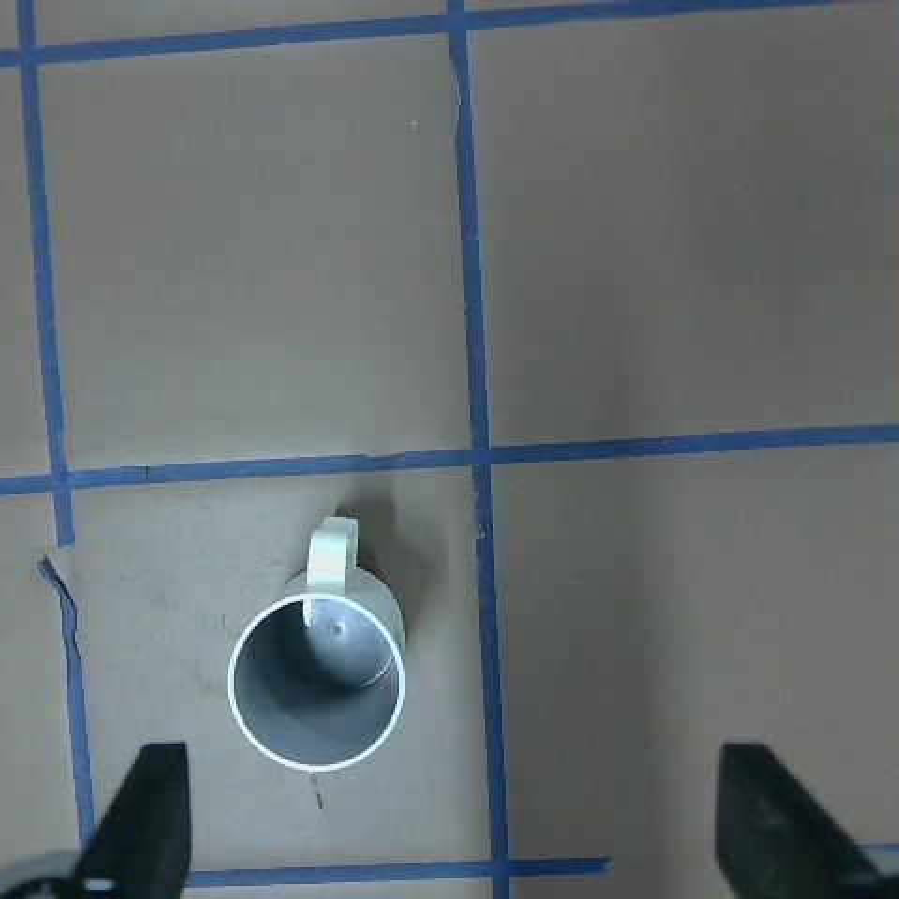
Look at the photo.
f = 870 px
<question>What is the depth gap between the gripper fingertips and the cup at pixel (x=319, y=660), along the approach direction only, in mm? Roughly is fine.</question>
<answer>About 326 mm.</answer>
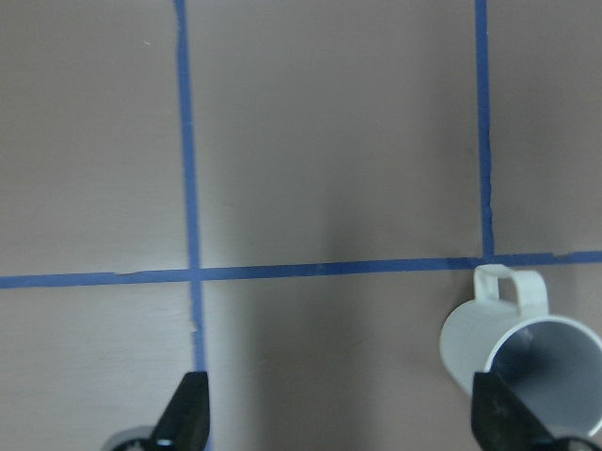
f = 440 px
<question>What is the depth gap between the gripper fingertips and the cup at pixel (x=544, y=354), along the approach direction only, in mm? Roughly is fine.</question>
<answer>About 175 mm.</answer>
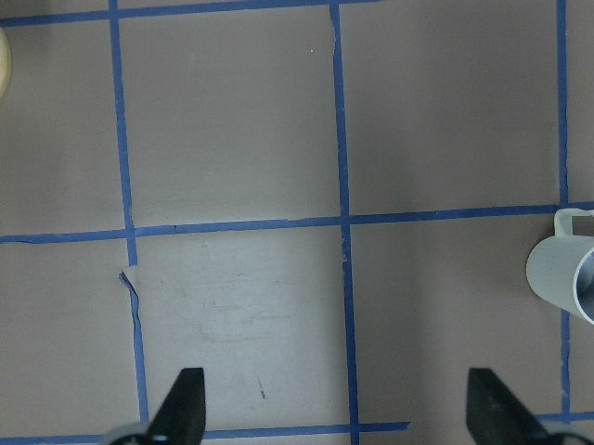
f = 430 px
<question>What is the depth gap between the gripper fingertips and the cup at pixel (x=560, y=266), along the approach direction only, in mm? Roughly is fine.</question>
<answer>About 251 mm.</answer>
